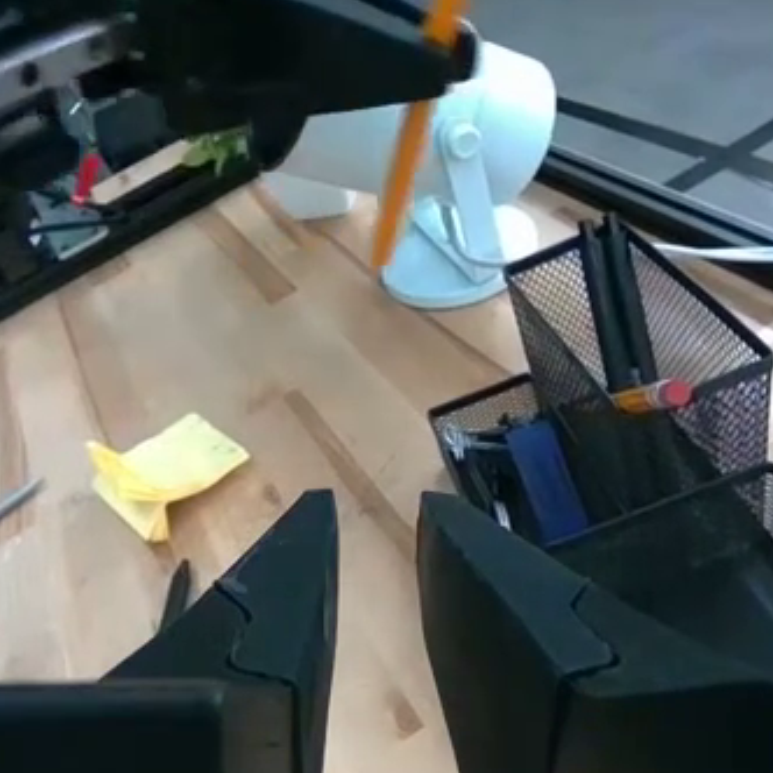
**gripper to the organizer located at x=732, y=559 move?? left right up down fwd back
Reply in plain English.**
The TCP reaches the organizer located at x=732, y=559 after a tool-frame translation of 5.7 inches to the right, 4.0 inches down and 5.8 inches forward.

